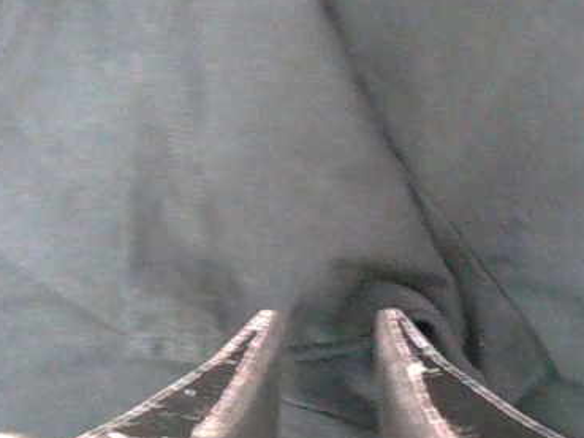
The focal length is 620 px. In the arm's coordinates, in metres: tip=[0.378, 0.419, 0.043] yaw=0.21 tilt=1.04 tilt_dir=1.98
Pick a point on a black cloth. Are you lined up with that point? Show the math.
Black cloth: pixel (523, 100)
Spot straight below the gripper: (340, 323)
Error right in the picture ≈ 0.045 m
Error up in the picture ≈ 0.054 m
Picture right, in the arm's axes = (cos(yaw), sin(yaw)) = (cos(0.21), sin(0.21)) = (0.978, 0.208)
Picture up, in the arm's axes = (-sin(yaw), cos(yaw)) = (-0.208, 0.978)
Move = error right × picture right + error up × picture up = 0.045 × (0.978, 0.208) + 0.054 × (-0.208, 0.978) = (0.033, 0.062) m
New position = tip + move = (0.378, 0.419) + (0.033, 0.062) = (0.411, 0.481) m
Distance to move = √(0.033² + 0.062²) = 0.070 m
Lined up (within 0.02 m)? 0.070 ≥ 0.02, so no
